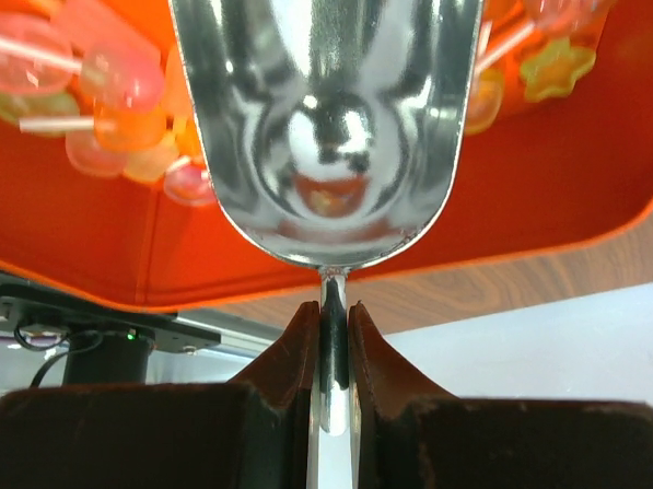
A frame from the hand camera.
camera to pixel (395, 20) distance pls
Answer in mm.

About 90 millimetres

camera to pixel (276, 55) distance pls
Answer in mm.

About 93 millimetres

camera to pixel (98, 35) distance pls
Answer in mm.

About 121 millimetres

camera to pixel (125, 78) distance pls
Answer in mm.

About 132 millimetres

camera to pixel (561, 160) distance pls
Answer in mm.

About 132 millimetres

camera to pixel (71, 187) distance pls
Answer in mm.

About 160 millimetres

